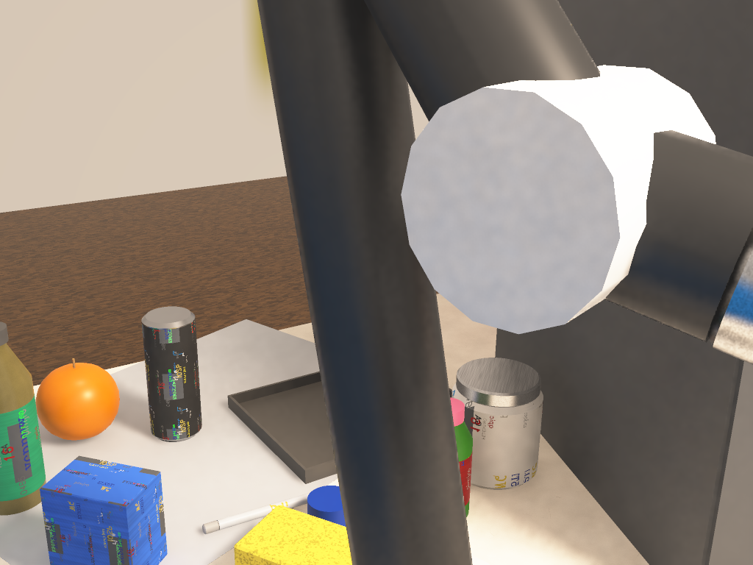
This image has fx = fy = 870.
**Question:** Given 100 centimetres, is the jar at (501, 420) nearer the camera than that?
**Answer:** Yep

**Question:** Depth-wise, which is further back, the box at (104, 514) or the point at (293, 403)? Answer in a sentence.
**Answer:** Between the box at (104, 514) and the point at (293, 403), the more distant from the lens is the point at (293, 403).

**Question:** The point at (203, 334) vs the can at (172, 373): is the first one nearer the camera?
**Answer:** Nope

**Question:** I'd like to know the distance between the point at (203, 334) and the can at (172, 373). Give it in centimetres. Roughly is fine. Reply in plain English.
**Answer:** Straight-line distance, the point at (203, 334) to the can at (172, 373): 263 centimetres.

**Question:** Need depth of the pen at (252, 514) from the camera. Give it in centimetres. Roughly is fine. Answer in a sentence.
**Answer:** Looking through the camera, the pen at (252, 514) is about 78 centimetres away.

**Question:** Depth reading at the point at (505, 272) (centimetres)? Roughly is fine. Answer in a sentence.
**Answer:** As far as I can tell, the point at (505, 272) is 31 centimetres from the camera.

**Question:** farther from camera: the point at (100, 470) or the point at (301, 271)? Answer in a sentence.
**Answer:** Between the point at (100, 470) and the point at (301, 271), the object deeper in the scene is the point at (301, 271).

